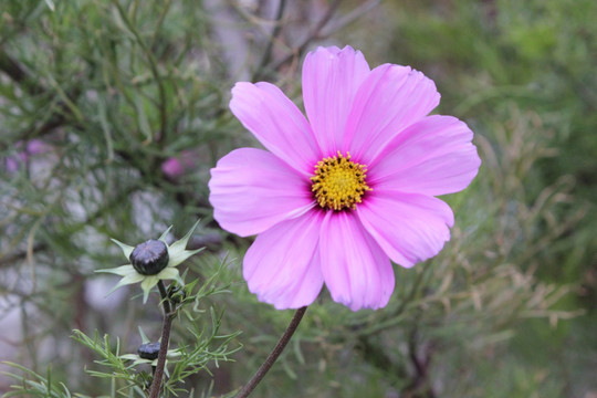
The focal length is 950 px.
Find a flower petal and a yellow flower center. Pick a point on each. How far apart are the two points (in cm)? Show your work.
Flower petal: pixel (428, 158), depth ≈ 25.3 cm
Yellow flower center: pixel (339, 182), depth ≈ 25.9 cm
Gap across the image ≈ 2.4 cm
Depth gap = 25.9 - 25.3 = 0.6 cm
Straight-line distance = √(gap across the image² + depth gap²) = √(2.4² + 0.6²) = 2.5 cm
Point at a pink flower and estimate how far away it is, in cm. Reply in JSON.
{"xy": [342, 179], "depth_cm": 25.8}
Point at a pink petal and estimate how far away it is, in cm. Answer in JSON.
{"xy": [332, 92], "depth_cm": 25.6}
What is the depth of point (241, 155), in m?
0.242
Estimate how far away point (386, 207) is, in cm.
25.3
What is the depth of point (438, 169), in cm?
25.3
